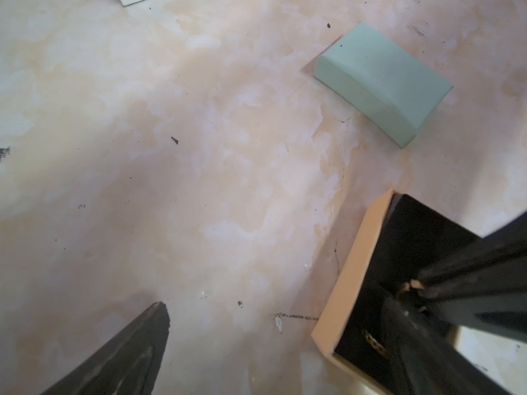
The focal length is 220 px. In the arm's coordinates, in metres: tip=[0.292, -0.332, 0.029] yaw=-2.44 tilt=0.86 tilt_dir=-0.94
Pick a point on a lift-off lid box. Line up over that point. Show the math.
Lift-off lid box: pixel (348, 274)
Spot straight below the gripper: (270, 310)
Offset right in the picture ≈ 0.039 m
Offset up in the picture ≈ 0.015 m
Picture right, in the arm's axes = (cos(yaw), sin(yaw)) = (cos(-2.44), sin(-2.44)) = (-0.764, -0.645)
Picture up, in the arm's axes = (-sin(yaw), cos(yaw)) = (0.645, -0.764)
Move = offset right × picture right + offset up × picture up = 0.039 × (-0.764, -0.645) + 0.015 × (0.645, -0.764) = (-0.020, -0.037) m
New position = tip + move = (0.292, -0.332) + (-0.020, -0.037) = (0.272, -0.369) m
Length of the move = √((-0.020)² + (-0.037)²) = 0.042 m
Lined up before moving (within 0.02 m)? 0.042 ≥ 0.02, so no
